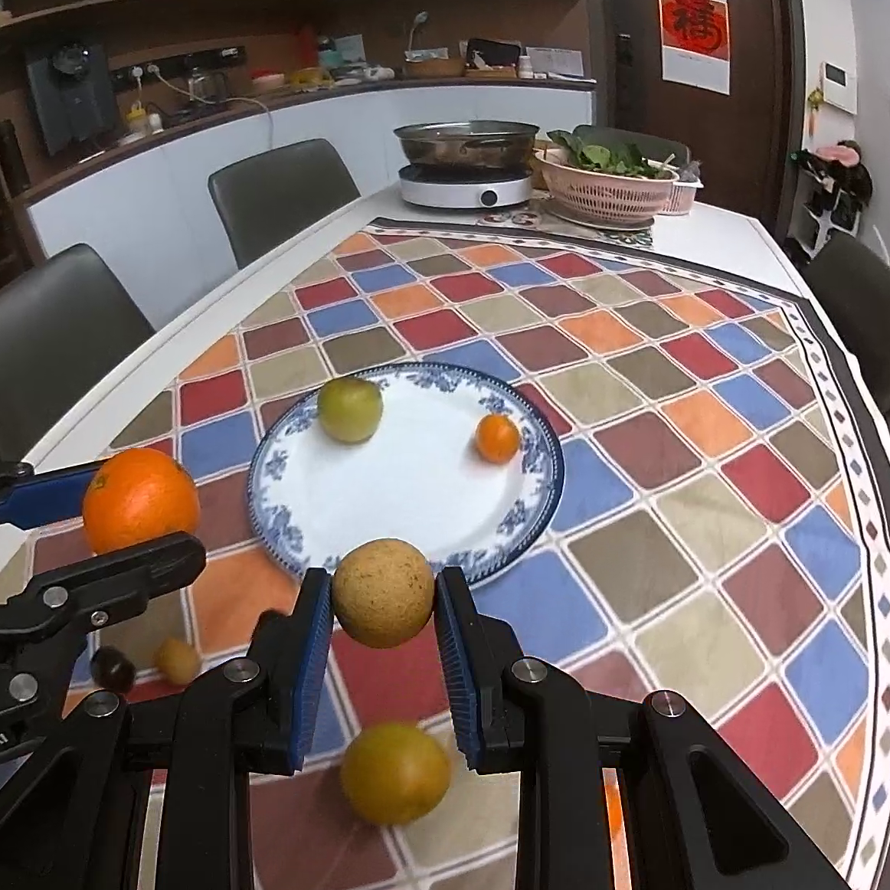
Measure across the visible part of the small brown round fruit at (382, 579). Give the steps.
Actual span ~ 2.7 cm
Opposite edges: (382, 539), (382, 648)
Span in pixels = 648 - 539 = 109 px
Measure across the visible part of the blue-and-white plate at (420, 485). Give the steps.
Actual span ~ 21.8 cm
Opposite edges: (251, 463), (563, 478)
Span in pixels = sqrt((563 - 251)**2 + (478 - 463)**2) = 312 px
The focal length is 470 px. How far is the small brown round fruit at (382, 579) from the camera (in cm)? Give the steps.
Depth = focal length * actual span / span in pixels = 470 * 2.7 / 109 = 11.6 cm
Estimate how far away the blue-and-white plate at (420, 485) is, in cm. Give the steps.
Depth = focal length * actual span / span in pixels = 470 * 21.8 / 312 = 32.8 cm
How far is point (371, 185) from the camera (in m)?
1.705
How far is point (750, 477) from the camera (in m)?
0.280
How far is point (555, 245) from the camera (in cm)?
59.8
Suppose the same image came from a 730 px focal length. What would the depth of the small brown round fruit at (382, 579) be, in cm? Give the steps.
Depth = focal length * actual span / span in pixels = 730 * 2.7 / 109 = 18.1 cm
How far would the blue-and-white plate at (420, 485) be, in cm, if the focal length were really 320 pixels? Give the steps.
Depth = focal length * actual span / span in pixels = 320 * 21.8 / 312 = 22.4 cm
